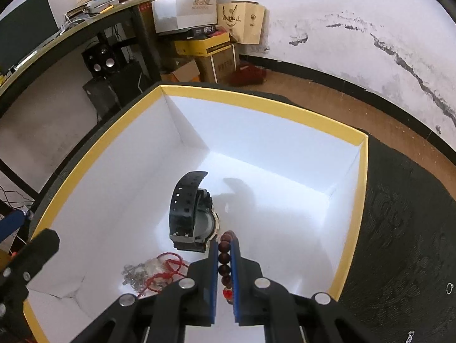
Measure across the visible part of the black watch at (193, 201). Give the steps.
Real size ≈ 8.0 cm
Endpoints: (193, 171), (193, 251)
Apparent size = 251 - 171 = 80 px
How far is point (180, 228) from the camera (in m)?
0.165
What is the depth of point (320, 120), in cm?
14.1
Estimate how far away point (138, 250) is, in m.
0.213
